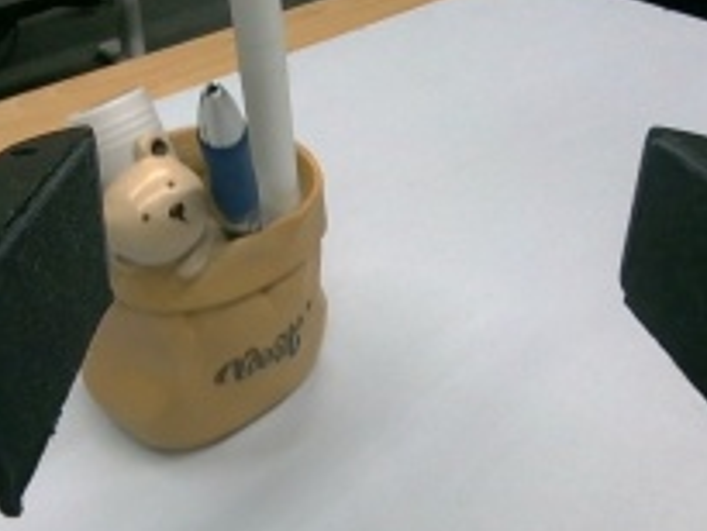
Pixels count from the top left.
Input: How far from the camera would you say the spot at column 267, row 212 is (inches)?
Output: 8.7
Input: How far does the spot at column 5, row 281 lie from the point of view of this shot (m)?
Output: 0.076
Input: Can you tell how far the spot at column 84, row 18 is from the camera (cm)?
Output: 216.0
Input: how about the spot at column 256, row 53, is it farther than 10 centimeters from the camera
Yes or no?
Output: yes
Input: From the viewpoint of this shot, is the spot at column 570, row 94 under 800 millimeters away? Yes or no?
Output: yes
